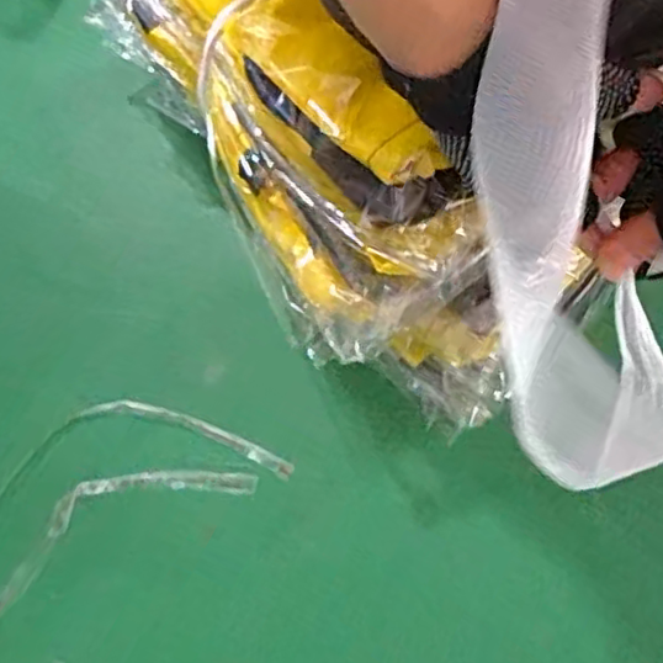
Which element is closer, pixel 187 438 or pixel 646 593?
pixel 646 593

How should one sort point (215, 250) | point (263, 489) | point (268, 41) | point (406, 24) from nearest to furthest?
point (406, 24) → point (268, 41) → point (263, 489) → point (215, 250)

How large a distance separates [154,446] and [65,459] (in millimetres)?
52

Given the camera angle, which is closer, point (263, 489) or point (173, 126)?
point (263, 489)

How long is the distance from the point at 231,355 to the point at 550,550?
0.219 meters

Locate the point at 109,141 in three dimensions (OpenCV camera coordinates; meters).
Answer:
(-0.155, -0.135, 0.554)

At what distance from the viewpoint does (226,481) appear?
479 millimetres

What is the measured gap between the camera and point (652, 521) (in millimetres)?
440

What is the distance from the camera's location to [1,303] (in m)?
0.535

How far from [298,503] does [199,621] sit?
0.252ft

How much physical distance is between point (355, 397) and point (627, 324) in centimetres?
18.8

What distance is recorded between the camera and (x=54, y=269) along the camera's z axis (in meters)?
0.536

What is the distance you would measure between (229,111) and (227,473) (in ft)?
0.686

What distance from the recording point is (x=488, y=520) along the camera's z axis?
0.458 metres

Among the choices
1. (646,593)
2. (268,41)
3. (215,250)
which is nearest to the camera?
(268,41)

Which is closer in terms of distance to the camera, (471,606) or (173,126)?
(471,606)

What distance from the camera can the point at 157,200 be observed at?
0.538 meters

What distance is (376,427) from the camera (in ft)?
1.566

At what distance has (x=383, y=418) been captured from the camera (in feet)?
1.568

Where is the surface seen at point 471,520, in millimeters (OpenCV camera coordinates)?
(80, 104, 460)

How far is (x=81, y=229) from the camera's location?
1.778 feet

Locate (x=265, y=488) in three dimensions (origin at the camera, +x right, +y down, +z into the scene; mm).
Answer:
(-36, 86, 474)

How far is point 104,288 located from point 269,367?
0.125m
